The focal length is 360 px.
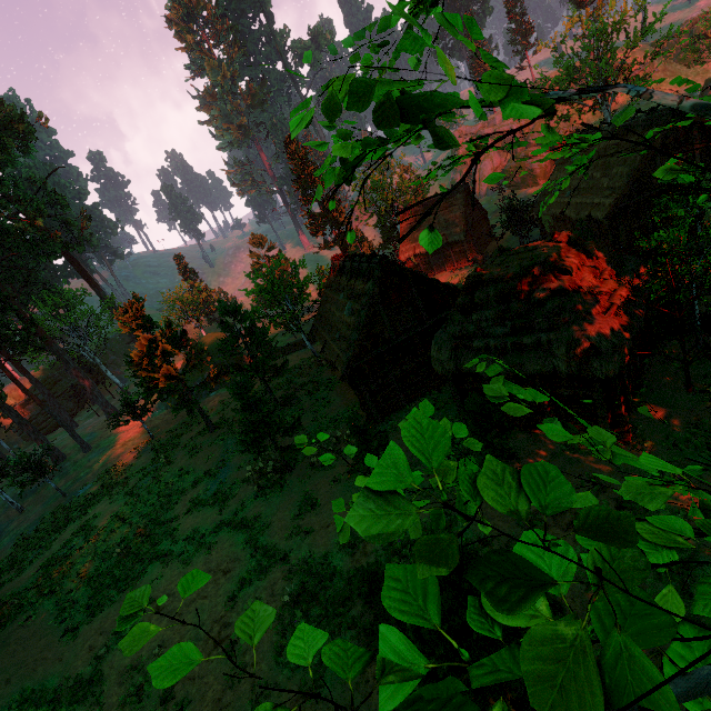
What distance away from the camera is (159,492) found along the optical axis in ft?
75.8

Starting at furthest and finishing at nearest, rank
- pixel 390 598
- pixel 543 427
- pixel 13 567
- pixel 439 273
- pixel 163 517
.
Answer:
pixel 439 273 → pixel 13 567 → pixel 163 517 → pixel 543 427 → pixel 390 598

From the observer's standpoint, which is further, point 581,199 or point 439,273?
point 439,273

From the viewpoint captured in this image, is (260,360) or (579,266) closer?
(579,266)

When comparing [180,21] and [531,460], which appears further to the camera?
[180,21]

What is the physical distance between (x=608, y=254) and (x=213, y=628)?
20532 mm

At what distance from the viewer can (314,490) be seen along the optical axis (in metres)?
17.7

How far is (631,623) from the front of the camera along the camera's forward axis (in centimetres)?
105

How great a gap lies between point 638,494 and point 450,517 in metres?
12.2

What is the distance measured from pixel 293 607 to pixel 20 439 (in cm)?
6006

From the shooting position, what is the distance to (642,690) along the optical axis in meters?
0.93

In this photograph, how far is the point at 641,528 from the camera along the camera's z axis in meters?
1.94

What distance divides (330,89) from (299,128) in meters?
0.54

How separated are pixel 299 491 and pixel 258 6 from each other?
3864 inches

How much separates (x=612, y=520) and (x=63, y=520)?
35.3m

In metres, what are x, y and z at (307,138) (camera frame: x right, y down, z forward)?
(-10.46, -47.00, 76.94)

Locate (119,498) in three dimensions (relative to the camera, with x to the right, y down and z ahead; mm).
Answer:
(-16093, 9732, 24234)

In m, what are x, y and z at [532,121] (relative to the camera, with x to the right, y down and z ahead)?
(1.37, -1.81, 2.75)

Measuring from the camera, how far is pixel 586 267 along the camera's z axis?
1305cm

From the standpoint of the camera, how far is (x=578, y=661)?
3.20 feet

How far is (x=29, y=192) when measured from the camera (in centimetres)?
6644

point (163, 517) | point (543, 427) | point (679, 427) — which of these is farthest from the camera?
point (163, 517)

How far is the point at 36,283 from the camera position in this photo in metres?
51.5
